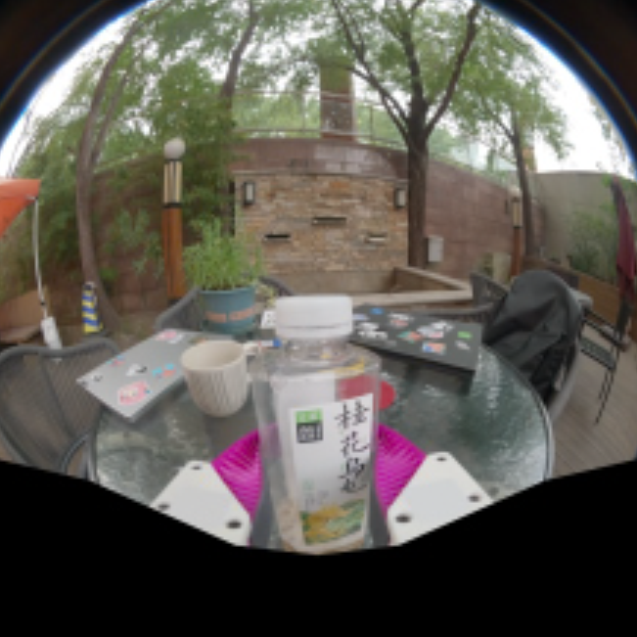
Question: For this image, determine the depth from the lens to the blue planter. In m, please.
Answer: Roughly 0.56 m.

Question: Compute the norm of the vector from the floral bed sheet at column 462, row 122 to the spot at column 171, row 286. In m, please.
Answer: The camera can't see the floral bed sheet from here.

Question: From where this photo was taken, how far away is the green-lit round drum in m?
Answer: I can't tell, because I don't see any green-lit round drum.

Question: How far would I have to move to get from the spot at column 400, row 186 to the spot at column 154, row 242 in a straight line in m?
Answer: Roughly 3.42 m.

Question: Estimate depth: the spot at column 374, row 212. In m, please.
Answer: Roughly 3.46 m.

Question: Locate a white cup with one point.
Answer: column 215, row 374

